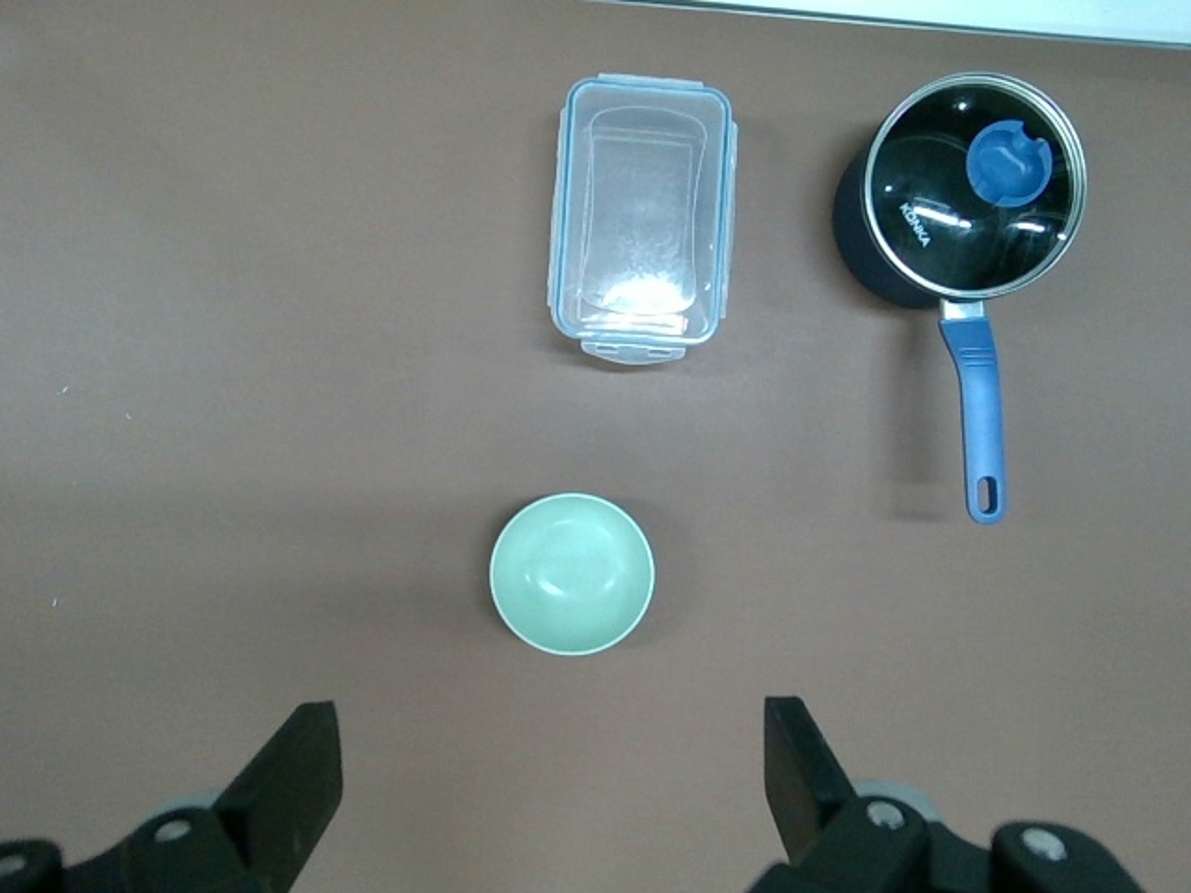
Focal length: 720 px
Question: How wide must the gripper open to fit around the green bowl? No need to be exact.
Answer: 14 cm

